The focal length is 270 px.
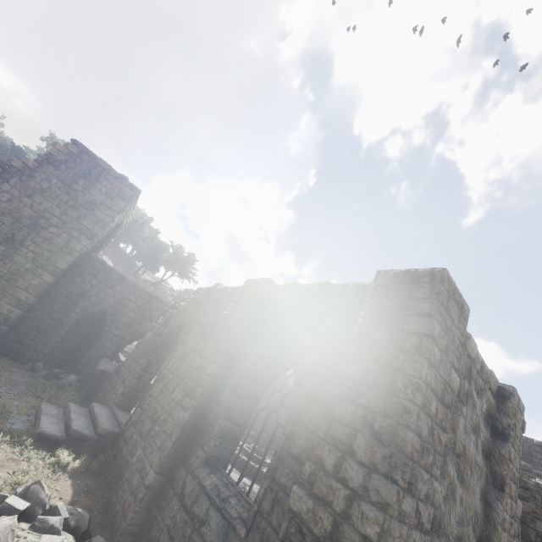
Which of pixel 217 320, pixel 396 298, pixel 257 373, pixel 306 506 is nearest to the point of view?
pixel 306 506

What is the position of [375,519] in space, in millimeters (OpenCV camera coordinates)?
(1223, 2907, 3170)

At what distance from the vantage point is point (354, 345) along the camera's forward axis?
4.85 m

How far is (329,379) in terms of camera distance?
5.18m

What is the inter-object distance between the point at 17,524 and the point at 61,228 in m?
13.7

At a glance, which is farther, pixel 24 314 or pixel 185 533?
pixel 24 314

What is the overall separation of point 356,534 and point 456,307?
145 inches

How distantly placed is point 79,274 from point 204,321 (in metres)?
9.77

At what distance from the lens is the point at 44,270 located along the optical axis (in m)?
13.7

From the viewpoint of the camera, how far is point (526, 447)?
23094 millimetres

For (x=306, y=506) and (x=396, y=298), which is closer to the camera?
(x=306, y=506)

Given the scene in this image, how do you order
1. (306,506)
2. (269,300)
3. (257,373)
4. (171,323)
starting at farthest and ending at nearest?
(171,323), (269,300), (257,373), (306,506)

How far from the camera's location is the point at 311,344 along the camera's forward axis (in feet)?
19.9

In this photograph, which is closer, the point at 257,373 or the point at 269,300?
the point at 257,373

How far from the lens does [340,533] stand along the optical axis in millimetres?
3293

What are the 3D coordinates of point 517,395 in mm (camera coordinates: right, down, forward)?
(6174, 3113, 6801)

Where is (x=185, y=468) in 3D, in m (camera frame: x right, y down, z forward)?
(-1.94, 4.51, 6.18)

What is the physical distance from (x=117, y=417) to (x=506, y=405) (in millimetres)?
11944

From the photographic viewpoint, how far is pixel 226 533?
15.1 ft

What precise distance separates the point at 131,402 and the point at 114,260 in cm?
5031

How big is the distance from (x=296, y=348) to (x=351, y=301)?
1.65m

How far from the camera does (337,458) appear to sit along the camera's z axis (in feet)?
12.6

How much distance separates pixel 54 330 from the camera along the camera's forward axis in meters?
14.4
